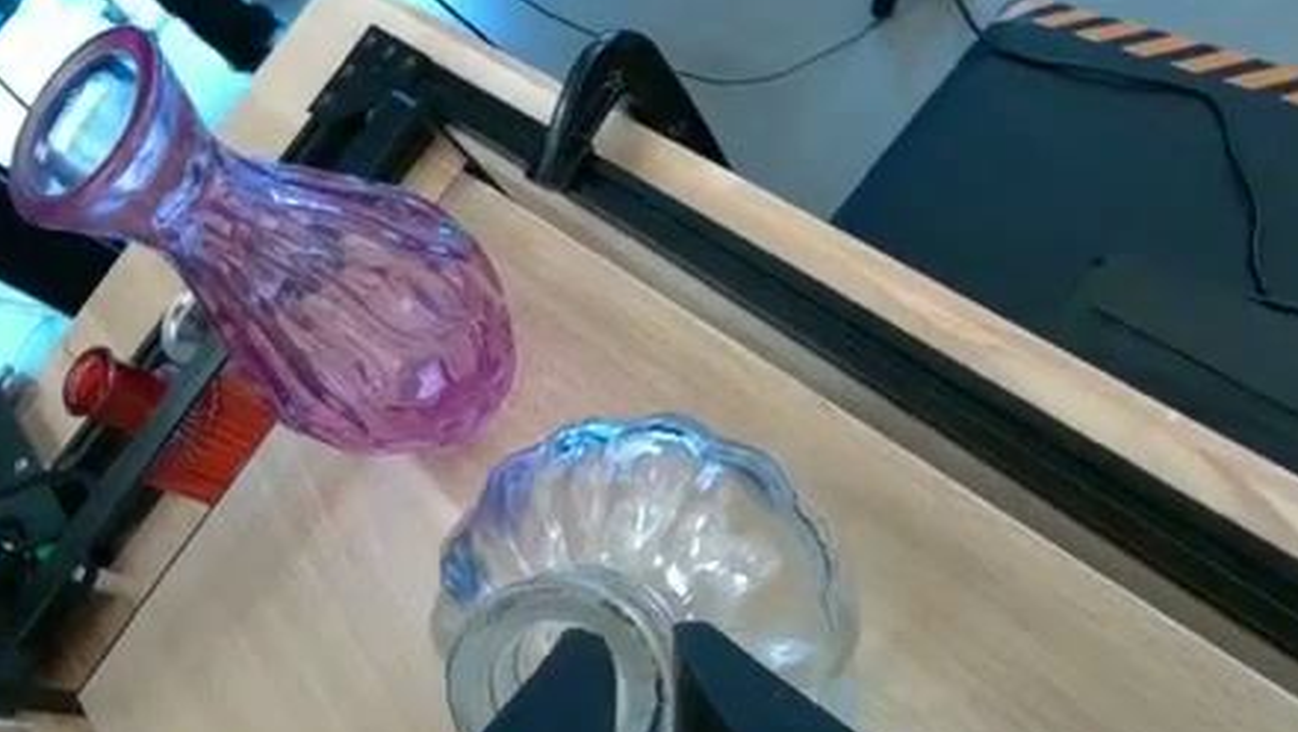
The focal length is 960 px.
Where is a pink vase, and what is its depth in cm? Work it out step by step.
Pixel: (340, 278)
Opposite edges: (28, 119), (504, 398)
Apparent span = √((504 − 28)² + (398 − 119)²) = 552 px
Actual span ≈ 11.0 cm
Depth = focal length × actual span ÷ apparent span = 960 × 11.0 ÷ 552 = 19.1 cm
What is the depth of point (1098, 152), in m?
1.16
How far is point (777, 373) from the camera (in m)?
0.21
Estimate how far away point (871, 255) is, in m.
0.36
